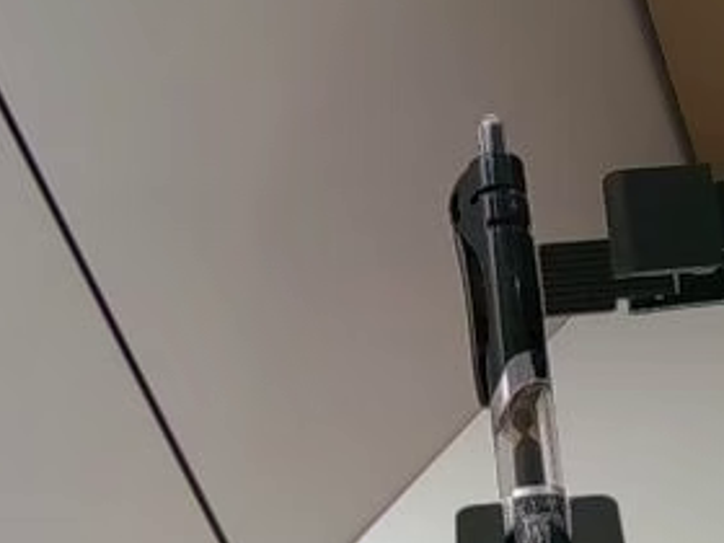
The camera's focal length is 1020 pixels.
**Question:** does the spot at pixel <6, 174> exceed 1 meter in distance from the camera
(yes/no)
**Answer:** no

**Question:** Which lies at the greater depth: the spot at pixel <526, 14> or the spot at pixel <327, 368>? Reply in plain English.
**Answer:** Probably the spot at pixel <526, 14>.

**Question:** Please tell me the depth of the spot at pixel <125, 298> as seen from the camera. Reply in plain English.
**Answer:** It's 0.52 meters away.

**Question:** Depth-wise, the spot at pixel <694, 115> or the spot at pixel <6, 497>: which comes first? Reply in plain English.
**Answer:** The spot at pixel <6, 497> sits closer.

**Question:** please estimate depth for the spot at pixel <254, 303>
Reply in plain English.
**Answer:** Somewhere near 0.57 meters.

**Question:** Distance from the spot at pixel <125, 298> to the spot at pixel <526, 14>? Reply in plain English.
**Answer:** My estimate is 0.41 meters.

